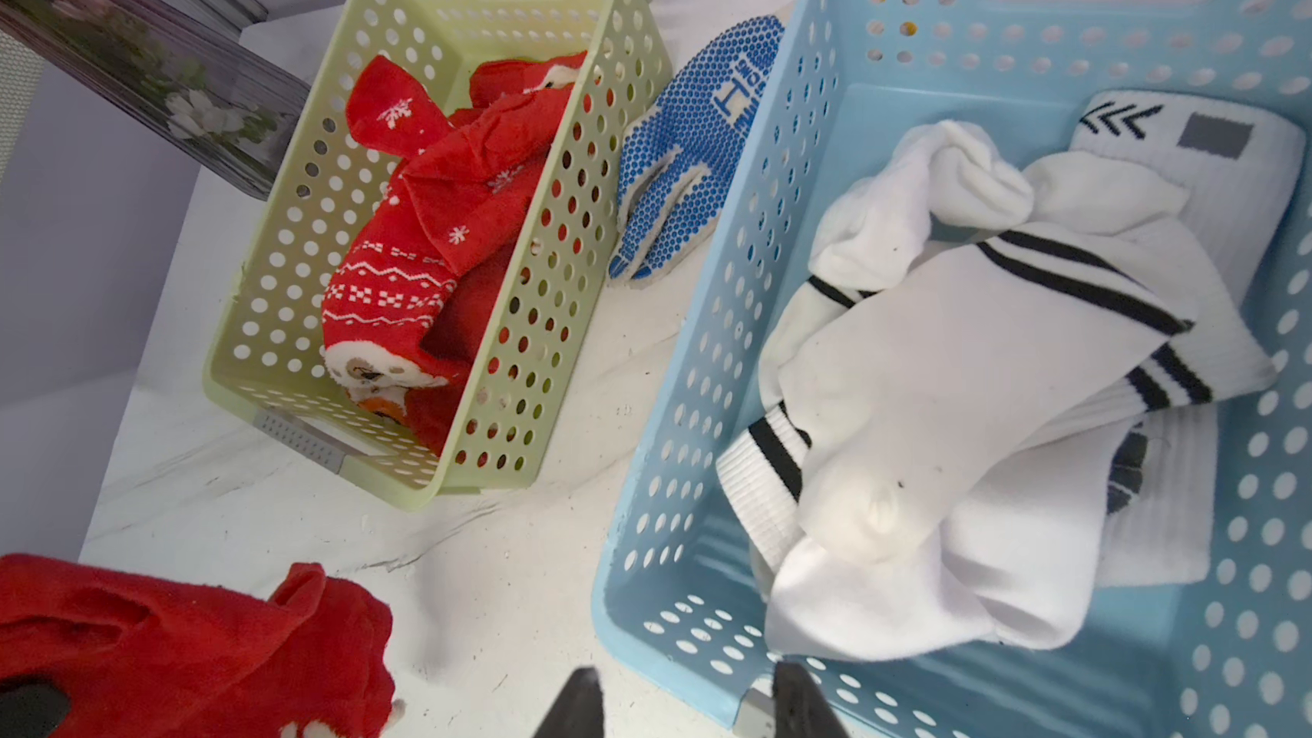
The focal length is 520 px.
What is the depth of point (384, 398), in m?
0.34
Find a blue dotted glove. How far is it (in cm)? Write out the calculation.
Position in the image: (684, 143)
Endpoints: (634, 281), (724, 32)
Span in pixels = √((724 - 634)² + (281 - 32)²) = 265 px
Actual span ≈ 15.1 cm
Distance from the camera = focal length · actual span / span in pixels = 520 · 15.1 / 265 = 29.6 cm
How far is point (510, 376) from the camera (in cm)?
26.7
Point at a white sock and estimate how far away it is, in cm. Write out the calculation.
Position in the image: (945, 174)
Endpoints: (811, 252), (1001, 158)
Span in pixels = √((1001 - 811)² + (252 - 158)²) = 212 px
Actual span ≈ 9.0 cm
Distance from the camera = focal length · actual span / span in pixels = 520 · 9.0 / 212 = 22.1 cm
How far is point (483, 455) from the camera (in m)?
0.27
